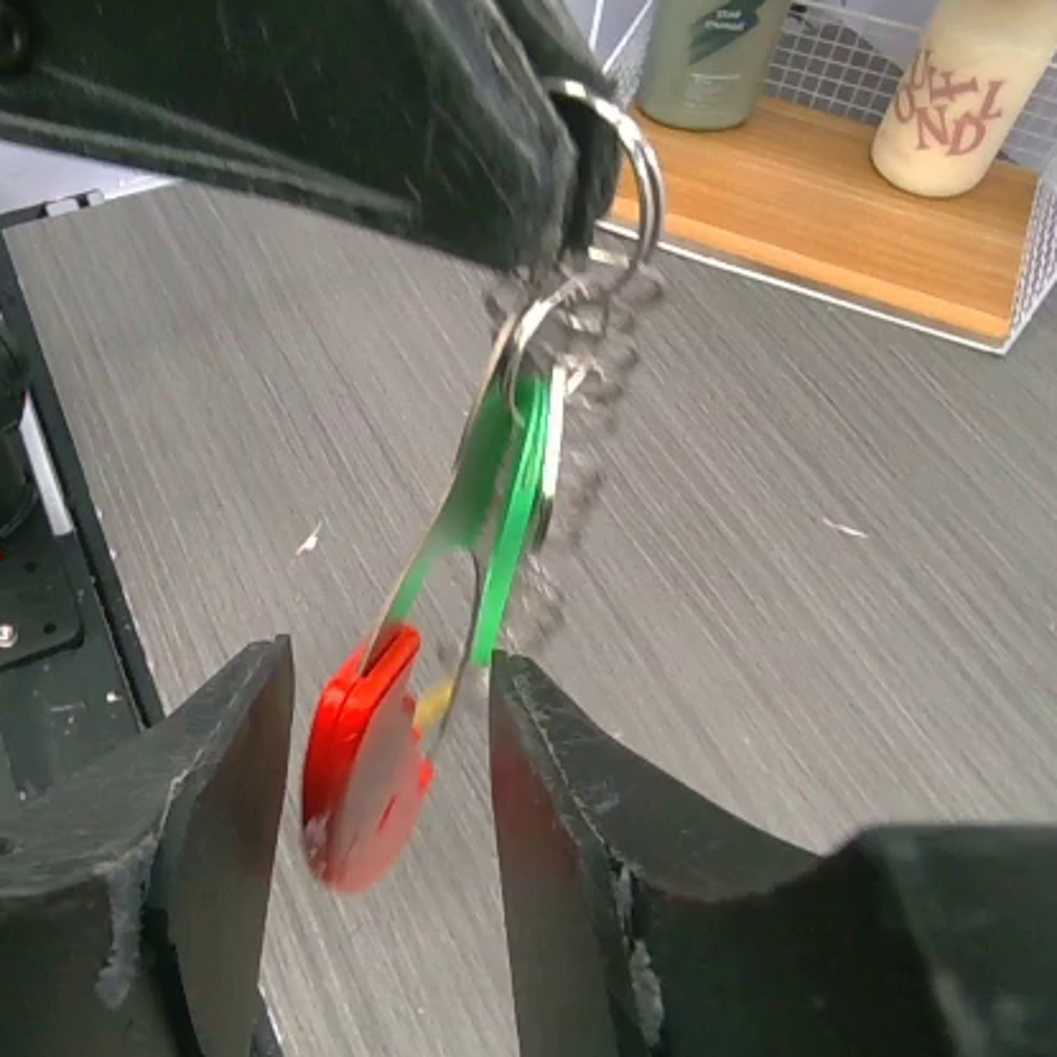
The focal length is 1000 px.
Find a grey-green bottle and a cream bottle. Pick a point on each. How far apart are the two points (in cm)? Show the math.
Grey-green bottle: at (719, 31), depth ≈ 64.8 cm
Cream bottle: at (974, 75), depth ≈ 60.6 cm
Difference in the image plane ≈ 15.1 cm
Depth difference = 64.8 - 60.6 = 4.2 cm
Straight-line distance = √(difference in the image plane² + depth difference²) = √(15.1² + 4.2²) = 15.7 cm
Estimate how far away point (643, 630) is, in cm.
50.5
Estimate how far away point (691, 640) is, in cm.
50.2
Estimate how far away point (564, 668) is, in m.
0.49
